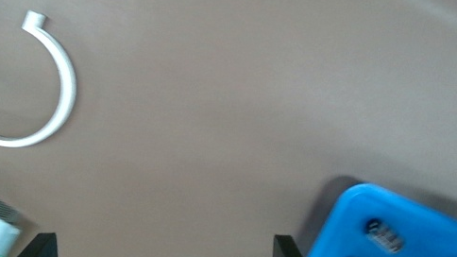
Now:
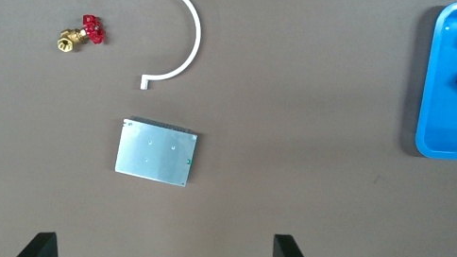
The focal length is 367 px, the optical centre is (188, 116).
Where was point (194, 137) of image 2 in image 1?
[13, 230]
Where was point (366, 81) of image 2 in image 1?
[247, 231]
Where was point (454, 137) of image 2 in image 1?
out of view
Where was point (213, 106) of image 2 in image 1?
[58, 197]
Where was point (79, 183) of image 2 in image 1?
out of view
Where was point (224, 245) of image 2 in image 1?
out of view
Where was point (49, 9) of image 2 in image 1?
out of view
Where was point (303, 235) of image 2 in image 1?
out of view
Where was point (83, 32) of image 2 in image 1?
out of view
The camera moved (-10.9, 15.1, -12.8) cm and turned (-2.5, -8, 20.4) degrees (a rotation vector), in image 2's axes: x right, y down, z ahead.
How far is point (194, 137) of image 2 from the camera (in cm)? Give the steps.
In image 1: (13, 230)
Lens distortion: small
Corrected for the turn = (13, 230) rotated by (2.5, 8, -20.4) degrees = (117, 250)
Disparity in y = 250 - 137 = 113 px
Pixels from centre = 250 - 116 = 134 px
Depth = (focal length * move down - pixels from centre * move ahead) / disparity = (367 * 15.1 - 134 * (-12.8)) / 113 = (5541.7 - (-1715.2)) / 113 = 7256.9 / 113 = 64.2 cm
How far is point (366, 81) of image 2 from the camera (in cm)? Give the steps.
In image 1: (247, 231)
Lens distortion: small
Corrected for the turn = (247, 231) rotated by (2.5, 8, -20.4) degrees = (334, 181)
Disparity in y = 181 - 81 = 100 px
Pixels from centre = 181 - 116 = 65 px
Depth = (focal length * move down - pixels from centre * move ahead) / disparity = (367 * 15.1 - 65 * (-12.8)) / 100 = (5541.7 - (-832)) / 100 = 6373.7 / 100 = 63.7 cm
